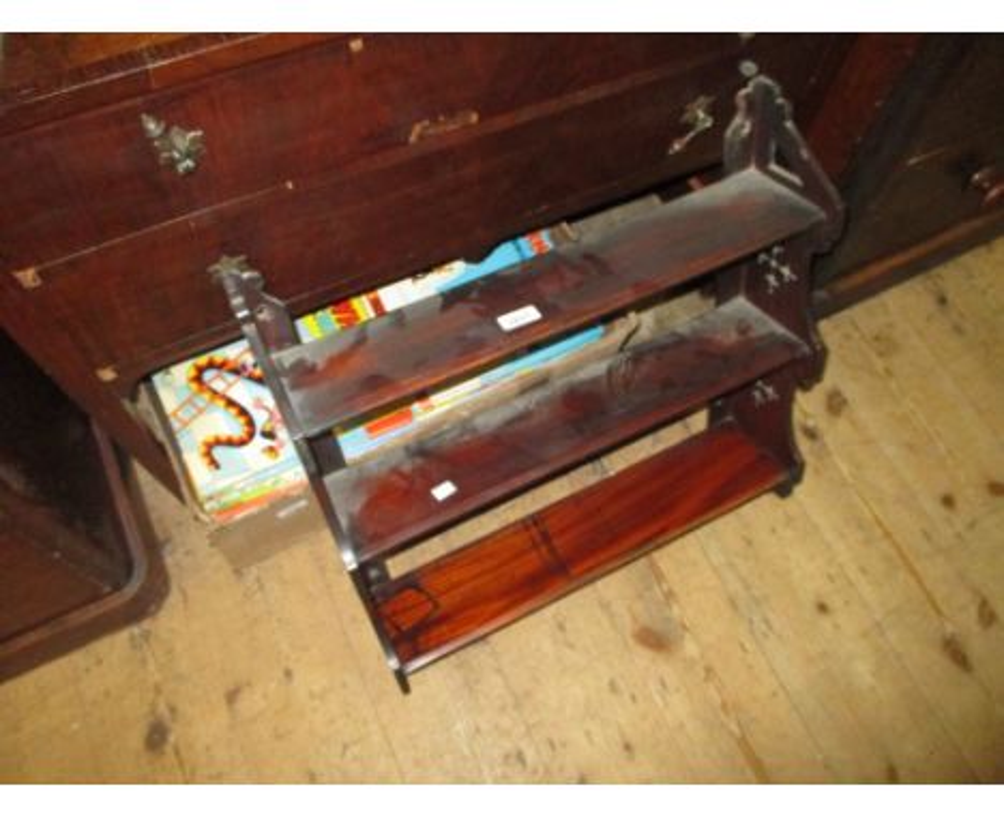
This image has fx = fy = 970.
Query: Camera-to-wooden drawer front near (391, 213) range? Measure in m. Reply in plain English.
Result: The wooden drawer front near (391, 213) has a depth from the camera of 1.15 meters.
Query: Work out how far the spot at pixel (140, 627) is from the camera's viewpoint. Measure in m. Reply in plain English.
Result: The distance from the camera to the spot at pixel (140, 627) is 1.48 meters.
Query: Is the spot at pixel (863, 200) nearer than 3.7 meters to the camera or not?
Result: yes
Query: depth from camera for the spot at pixel (992, 691)
Measure in m. Reply in plain English.
Result: Relative to the camera, the spot at pixel (992, 691) sits at a depth of 1.44 meters.
Query: How far is the wooden drawer front near (391, 213) to the spot at pixel (990, 601)? Measure in m. Reply in plain English.
Result: The spot at pixel (990, 601) lies at a distance from the wooden drawer front near (391, 213) of about 1.09 meters.
Query: Quick one: depth of the spot at pixel (990, 601)? Measure in m. Reply in plain English.
Result: The camera sees the spot at pixel (990, 601) at a depth of 1.50 meters.
Query: How far would I have to move to get from the spot at pixel (863, 200) to the spot at pixel (140, 627) in a straight line? Measure in m. Reply in plain English.
Result: The vector from the spot at pixel (863, 200) to the spot at pixel (140, 627) has a length of 1.28 meters.
